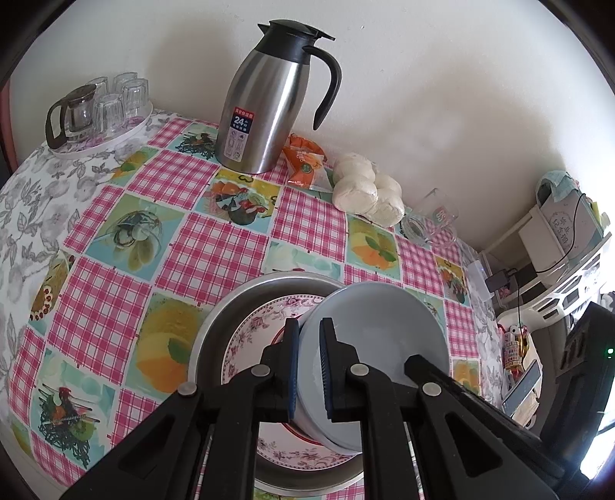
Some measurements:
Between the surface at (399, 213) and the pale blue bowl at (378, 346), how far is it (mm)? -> 327
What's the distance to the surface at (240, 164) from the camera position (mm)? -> 376
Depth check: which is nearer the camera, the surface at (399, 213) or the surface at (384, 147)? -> surface at (399, 213)
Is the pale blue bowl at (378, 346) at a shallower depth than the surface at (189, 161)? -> Yes
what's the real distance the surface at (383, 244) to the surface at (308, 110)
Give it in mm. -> 331
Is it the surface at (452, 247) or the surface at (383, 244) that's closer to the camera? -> surface at (383, 244)
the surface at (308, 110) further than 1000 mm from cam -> No
